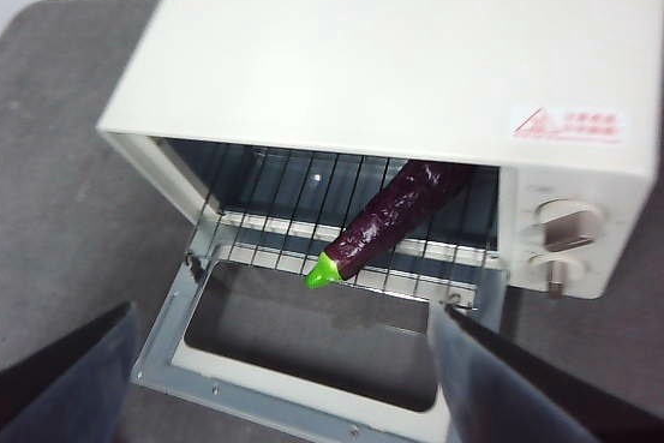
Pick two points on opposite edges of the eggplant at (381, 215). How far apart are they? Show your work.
Real size ~ 3.7 cm
Opposite edges: (370, 202), (402, 239)
Size in pixels = sqrt((402 - 370)**2 + (239 - 202)**2) = 49 px
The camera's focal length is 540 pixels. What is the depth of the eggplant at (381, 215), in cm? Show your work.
Distance from the camera = focal length * real size / size in pixels = 540 * 3.7 / 49 = 40.8 cm
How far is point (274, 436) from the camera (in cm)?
45.9
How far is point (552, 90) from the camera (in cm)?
29.9
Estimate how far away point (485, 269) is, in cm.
42.8
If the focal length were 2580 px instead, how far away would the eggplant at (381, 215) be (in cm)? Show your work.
Distance from the camera = focal length * real size / size in pixels = 2580 * 3.7 / 49 = 194.8 cm
